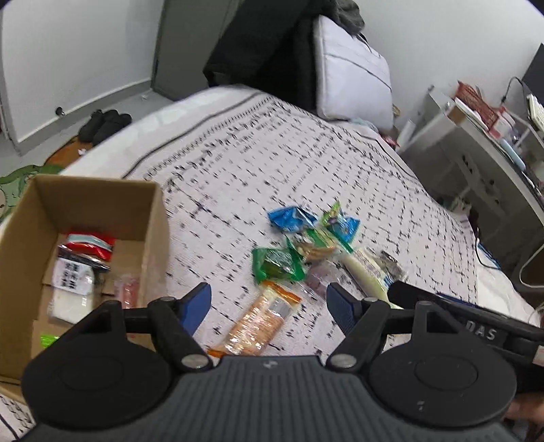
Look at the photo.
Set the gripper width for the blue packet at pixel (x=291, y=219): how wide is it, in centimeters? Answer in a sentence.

A grasp on the blue packet at pixel (x=291, y=219) requires a jaw opening of about 3.5 centimeters.

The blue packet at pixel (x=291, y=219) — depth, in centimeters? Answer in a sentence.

The blue packet at pixel (x=291, y=219) has a depth from the camera of 33.0 centimeters.

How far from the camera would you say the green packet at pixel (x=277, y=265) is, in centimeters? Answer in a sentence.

From the lens, the green packet at pixel (x=277, y=265) is about 26.8 centimeters away.

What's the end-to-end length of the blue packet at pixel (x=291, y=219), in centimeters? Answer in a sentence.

In real life, the blue packet at pixel (x=291, y=219) is about 6.3 centimeters long.

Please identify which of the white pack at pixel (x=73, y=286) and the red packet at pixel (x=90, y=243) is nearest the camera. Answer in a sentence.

Between the red packet at pixel (x=90, y=243) and the white pack at pixel (x=73, y=286), the nearer to the camera turns out to be the white pack.

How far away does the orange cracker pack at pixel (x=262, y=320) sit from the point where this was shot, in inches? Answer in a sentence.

The orange cracker pack at pixel (x=262, y=320) lies at roughly 9.2 inches from the camera.

